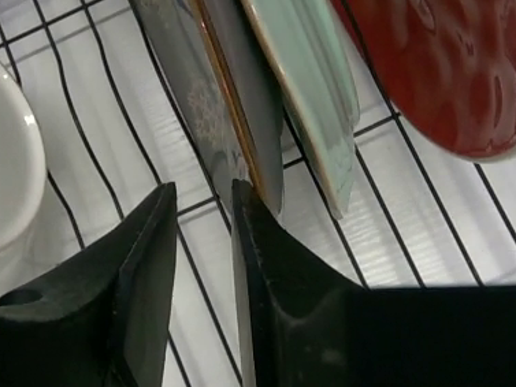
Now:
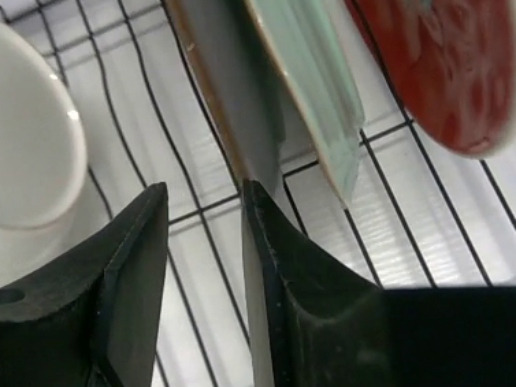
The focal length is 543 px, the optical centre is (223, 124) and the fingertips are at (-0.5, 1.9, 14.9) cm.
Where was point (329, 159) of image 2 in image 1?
[327, 163]
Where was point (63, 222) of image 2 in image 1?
[22, 241]
